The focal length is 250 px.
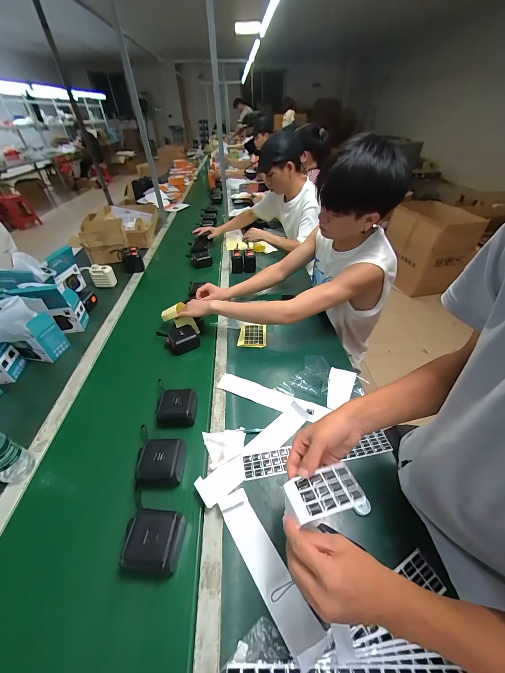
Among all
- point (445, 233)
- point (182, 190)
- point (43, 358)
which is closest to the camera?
point (43, 358)

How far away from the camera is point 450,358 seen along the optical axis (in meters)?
0.413

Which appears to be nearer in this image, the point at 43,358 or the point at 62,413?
the point at 62,413

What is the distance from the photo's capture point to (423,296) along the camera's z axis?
221.9 cm

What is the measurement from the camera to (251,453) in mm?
596

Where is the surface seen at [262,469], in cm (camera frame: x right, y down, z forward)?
(2.4, 30.7, 57.2)

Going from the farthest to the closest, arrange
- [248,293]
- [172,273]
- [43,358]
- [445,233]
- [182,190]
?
[182,190] > [445,233] > [172,273] > [248,293] > [43,358]

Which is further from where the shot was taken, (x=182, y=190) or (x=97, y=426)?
(x=182, y=190)

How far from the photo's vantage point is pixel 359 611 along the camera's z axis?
26.6cm

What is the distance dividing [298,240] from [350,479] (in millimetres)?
1152

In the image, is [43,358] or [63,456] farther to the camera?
[43,358]

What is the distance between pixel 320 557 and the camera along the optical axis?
0.287 meters

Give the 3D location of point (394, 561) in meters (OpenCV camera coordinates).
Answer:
(0.254, 0.402, 0.445)

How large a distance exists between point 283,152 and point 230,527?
4.669 ft

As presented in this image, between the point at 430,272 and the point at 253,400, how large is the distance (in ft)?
7.414

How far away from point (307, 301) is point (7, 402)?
36.69 inches

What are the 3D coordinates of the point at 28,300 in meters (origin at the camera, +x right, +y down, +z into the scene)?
(-0.660, -0.107, 0.734)

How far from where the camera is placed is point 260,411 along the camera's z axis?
677 mm

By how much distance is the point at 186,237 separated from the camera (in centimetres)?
167.6

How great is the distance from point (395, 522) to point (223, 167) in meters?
2.660

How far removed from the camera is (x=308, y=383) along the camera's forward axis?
0.728 m

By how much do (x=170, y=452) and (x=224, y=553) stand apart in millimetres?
220

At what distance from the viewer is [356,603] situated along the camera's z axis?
26.6cm
